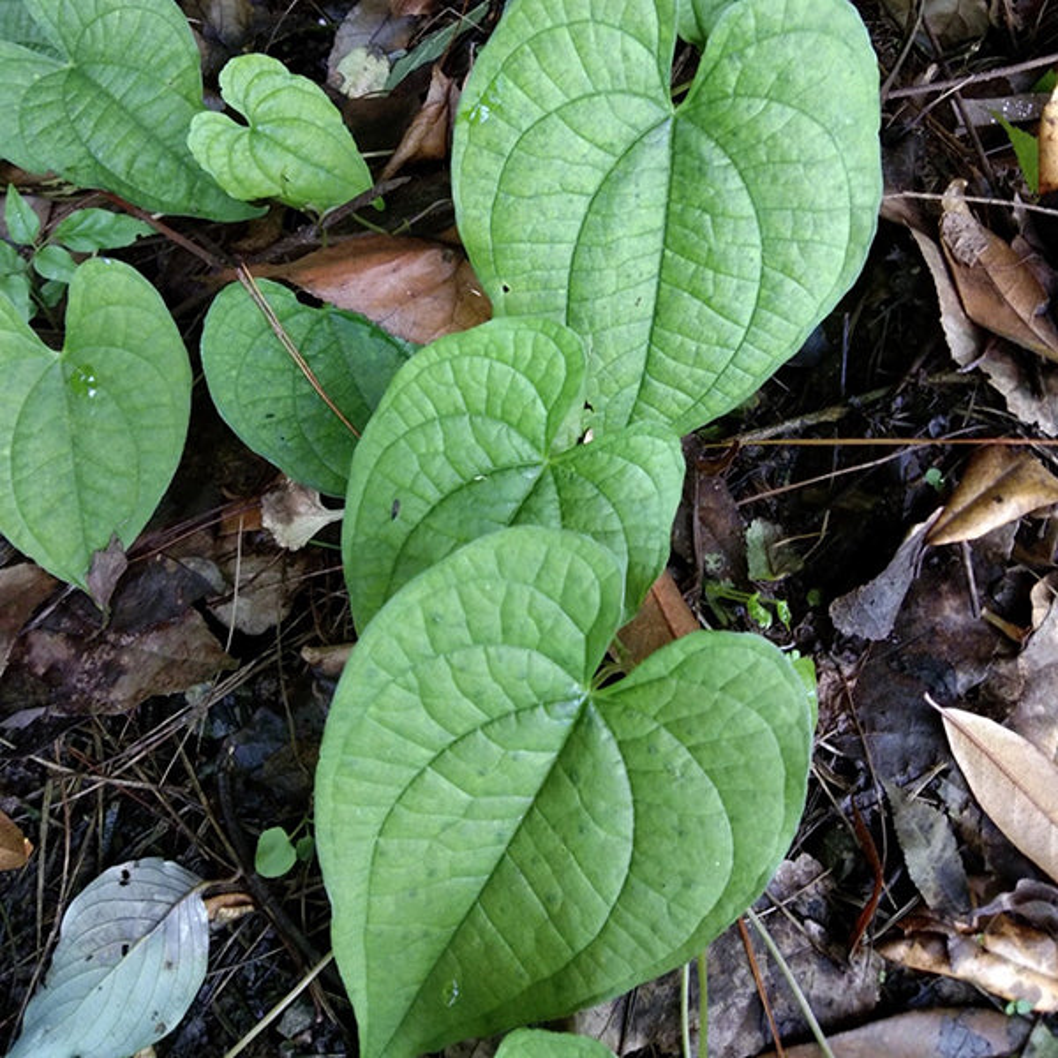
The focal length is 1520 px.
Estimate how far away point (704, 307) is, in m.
0.360
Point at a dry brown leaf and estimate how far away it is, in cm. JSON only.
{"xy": [394, 284], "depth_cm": 41.1}
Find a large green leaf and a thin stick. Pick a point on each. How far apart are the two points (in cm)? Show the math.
Large green leaf: pixel (501, 461), depth: about 35.3 cm
Thin stick: pixel (290, 344), depth: about 39.6 cm
Offset in the image plane: about 6.5 cm
Depth offset = 39.6 - 35.3 = 4.3 cm
Straight-line distance = sqrt(offset in the image plane^2 + depth offset^2) = sqrt(6.5^2 + 4.3^2) = 7.8 cm
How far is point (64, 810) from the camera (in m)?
0.409
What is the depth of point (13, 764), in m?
0.412
